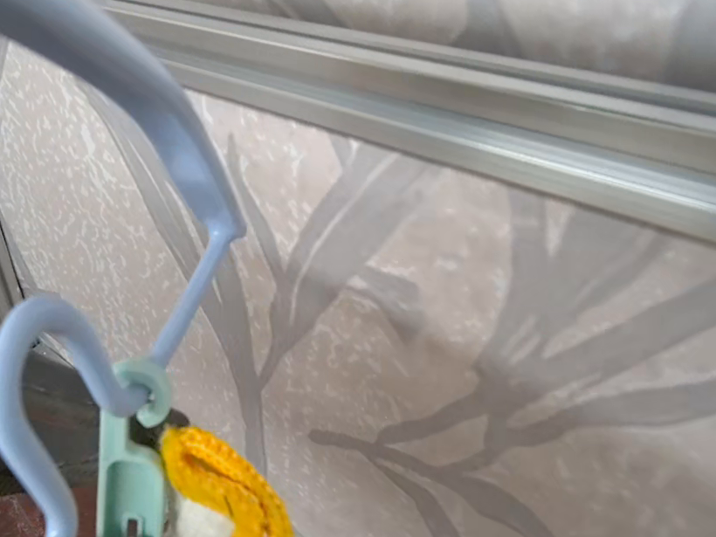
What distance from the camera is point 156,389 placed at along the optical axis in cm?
11.1

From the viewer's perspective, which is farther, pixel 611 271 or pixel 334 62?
pixel 611 271

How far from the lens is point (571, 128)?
0.712 ft

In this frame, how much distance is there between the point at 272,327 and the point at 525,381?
16.9 cm

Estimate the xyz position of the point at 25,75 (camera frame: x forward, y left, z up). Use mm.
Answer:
(454, 275, 150)

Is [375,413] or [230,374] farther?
[230,374]

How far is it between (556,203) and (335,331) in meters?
0.15

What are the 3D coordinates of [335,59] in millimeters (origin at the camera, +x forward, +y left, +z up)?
(249, 12, 77)

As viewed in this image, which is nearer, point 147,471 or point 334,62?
point 147,471

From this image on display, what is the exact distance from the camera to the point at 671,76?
0.23 metres

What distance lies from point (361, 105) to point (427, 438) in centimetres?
20.1

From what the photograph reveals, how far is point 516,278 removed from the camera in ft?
0.97

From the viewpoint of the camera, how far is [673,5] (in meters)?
0.23

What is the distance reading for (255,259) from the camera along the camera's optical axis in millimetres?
390

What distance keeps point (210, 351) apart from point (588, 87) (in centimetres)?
33.4

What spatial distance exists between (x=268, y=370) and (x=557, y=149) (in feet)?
0.89

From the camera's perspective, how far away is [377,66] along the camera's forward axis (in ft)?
0.79

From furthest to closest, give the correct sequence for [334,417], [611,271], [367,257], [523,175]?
[334,417], [367,257], [611,271], [523,175]

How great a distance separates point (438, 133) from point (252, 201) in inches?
6.38

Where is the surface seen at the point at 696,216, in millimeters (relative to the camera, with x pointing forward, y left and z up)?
(204, -95, 13)

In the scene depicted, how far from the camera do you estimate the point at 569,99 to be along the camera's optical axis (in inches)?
8.41

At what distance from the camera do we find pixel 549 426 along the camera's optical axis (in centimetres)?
31.9

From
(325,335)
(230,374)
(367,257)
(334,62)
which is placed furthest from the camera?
(230,374)
